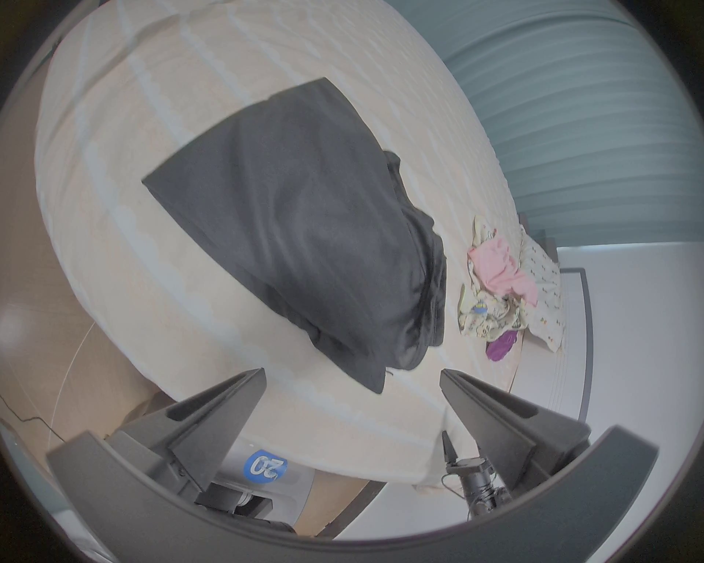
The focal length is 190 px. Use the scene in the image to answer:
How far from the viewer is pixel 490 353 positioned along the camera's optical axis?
468mm

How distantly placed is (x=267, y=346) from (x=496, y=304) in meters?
0.461

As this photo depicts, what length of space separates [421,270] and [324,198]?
14.8cm

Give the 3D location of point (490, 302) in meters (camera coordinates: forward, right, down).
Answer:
(0.368, 0.312, 0.046)

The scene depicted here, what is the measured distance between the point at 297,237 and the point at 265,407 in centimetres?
15.2

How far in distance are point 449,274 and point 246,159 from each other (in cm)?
33.7

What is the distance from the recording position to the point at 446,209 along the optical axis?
32.4 centimetres

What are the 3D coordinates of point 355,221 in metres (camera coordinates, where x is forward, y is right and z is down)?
(0.183, 0.004, -0.060)

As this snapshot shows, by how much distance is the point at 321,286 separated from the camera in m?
0.163

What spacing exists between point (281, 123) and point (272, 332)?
19.1 centimetres

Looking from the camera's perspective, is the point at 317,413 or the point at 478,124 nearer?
the point at 317,413

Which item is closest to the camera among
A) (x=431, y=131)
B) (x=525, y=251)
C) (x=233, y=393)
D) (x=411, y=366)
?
(x=233, y=393)

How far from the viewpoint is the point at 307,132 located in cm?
15.5

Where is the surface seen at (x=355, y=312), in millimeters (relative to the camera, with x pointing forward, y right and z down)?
(180, 4, 29)

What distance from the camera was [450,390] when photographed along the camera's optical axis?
7.7cm

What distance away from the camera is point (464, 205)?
0.383 meters

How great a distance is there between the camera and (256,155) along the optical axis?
13.0cm

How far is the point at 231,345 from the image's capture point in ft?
0.425

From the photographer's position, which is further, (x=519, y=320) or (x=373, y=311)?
(x=519, y=320)

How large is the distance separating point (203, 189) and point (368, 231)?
0.151m

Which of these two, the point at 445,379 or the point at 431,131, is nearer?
the point at 445,379

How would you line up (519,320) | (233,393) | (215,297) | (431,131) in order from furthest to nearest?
(519,320)
(431,131)
(215,297)
(233,393)

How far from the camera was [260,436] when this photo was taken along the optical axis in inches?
5.53
